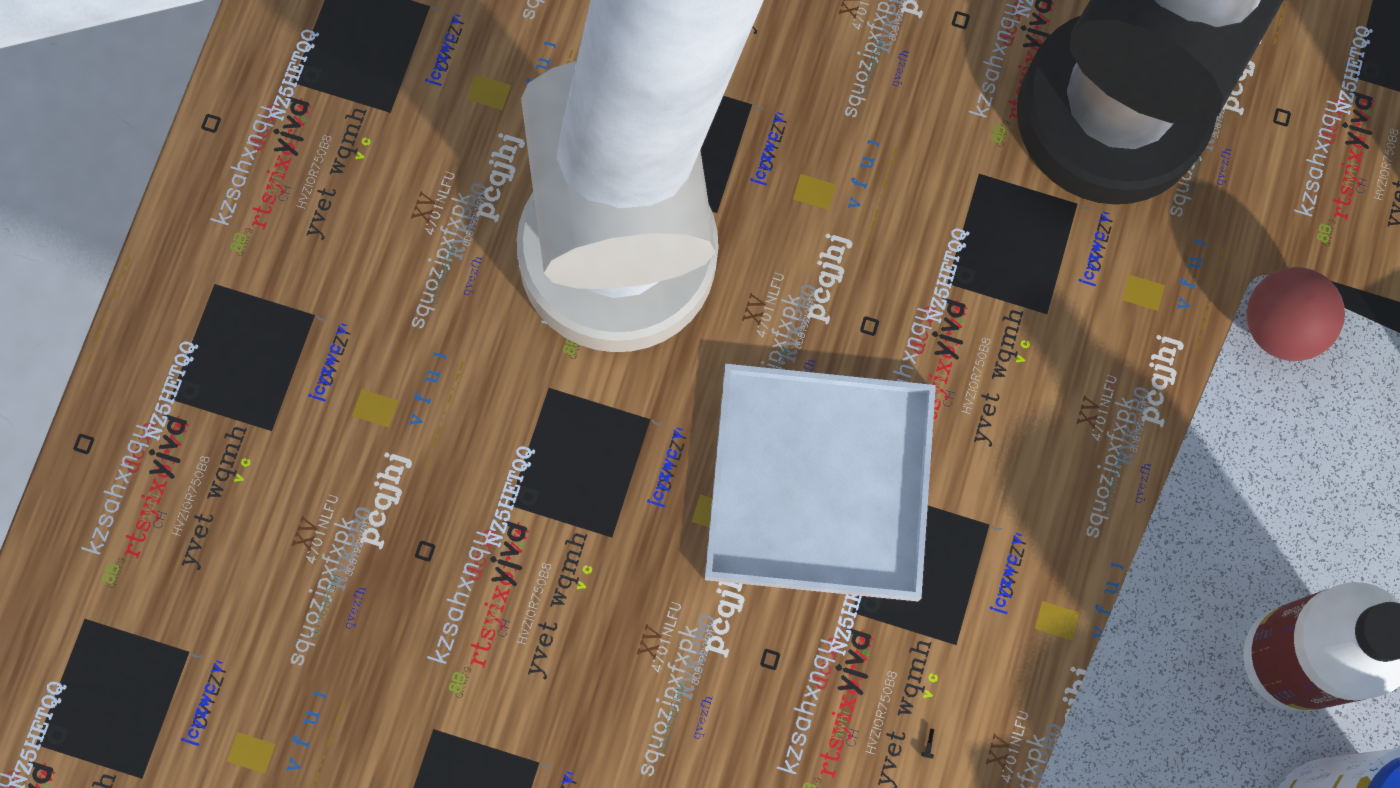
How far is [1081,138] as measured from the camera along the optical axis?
1.17 m

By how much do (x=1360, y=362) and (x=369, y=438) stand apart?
0.61m

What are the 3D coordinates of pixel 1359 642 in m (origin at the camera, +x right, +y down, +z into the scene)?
(0.345, 0.130, 1.001)

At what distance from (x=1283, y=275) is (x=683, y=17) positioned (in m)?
0.53

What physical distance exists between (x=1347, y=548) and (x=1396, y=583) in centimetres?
3.5

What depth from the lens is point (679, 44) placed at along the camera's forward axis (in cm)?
78.8

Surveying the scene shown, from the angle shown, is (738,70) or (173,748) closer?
(173,748)

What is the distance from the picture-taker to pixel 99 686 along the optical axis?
1.10 m

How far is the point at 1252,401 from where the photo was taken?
3.839 feet

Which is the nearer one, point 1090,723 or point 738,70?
point 1090,723

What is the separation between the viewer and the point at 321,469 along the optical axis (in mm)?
1137

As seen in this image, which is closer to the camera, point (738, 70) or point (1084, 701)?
point (1084, 701)

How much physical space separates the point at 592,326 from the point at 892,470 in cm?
19.9

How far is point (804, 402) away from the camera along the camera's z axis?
1.16 metres

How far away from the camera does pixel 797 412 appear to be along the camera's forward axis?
115.4cm

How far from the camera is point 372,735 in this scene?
1.10m

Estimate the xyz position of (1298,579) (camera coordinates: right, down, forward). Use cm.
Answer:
(35.9, 11.1, 114.6)
